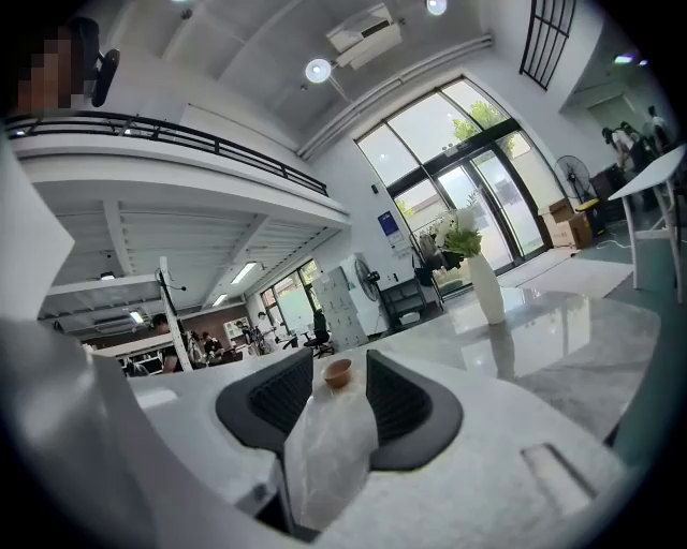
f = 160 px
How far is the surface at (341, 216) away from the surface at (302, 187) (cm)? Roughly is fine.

121 cm

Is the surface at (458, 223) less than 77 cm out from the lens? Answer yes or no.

Yes

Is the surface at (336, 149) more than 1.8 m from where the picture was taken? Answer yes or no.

Yes

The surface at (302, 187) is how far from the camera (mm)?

2446 mm

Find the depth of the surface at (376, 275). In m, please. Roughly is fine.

2.59 m

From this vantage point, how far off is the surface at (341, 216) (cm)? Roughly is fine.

345 cm

